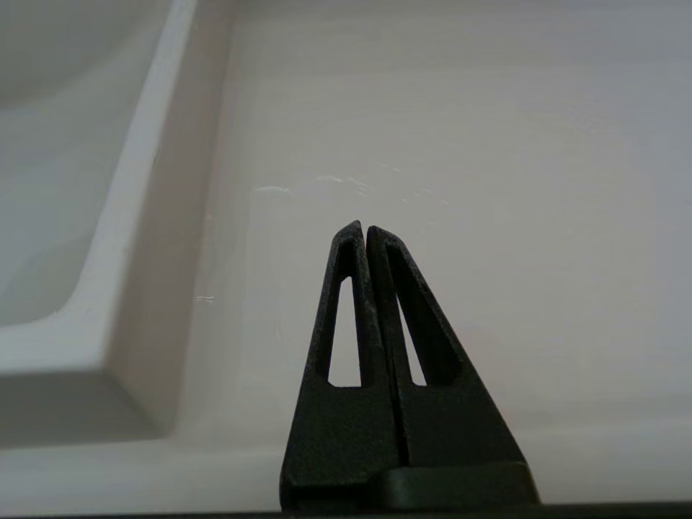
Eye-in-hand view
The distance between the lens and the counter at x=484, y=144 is 277 mm.
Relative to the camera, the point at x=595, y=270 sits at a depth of 225 mm.
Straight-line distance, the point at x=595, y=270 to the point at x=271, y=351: 158 mm.
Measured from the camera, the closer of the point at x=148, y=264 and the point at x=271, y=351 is the point at x=148, y=264.
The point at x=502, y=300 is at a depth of 217 mm.
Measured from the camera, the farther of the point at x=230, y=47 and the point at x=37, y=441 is the point at x=230, y=47.
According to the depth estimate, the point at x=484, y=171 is 265 mm from the camera.
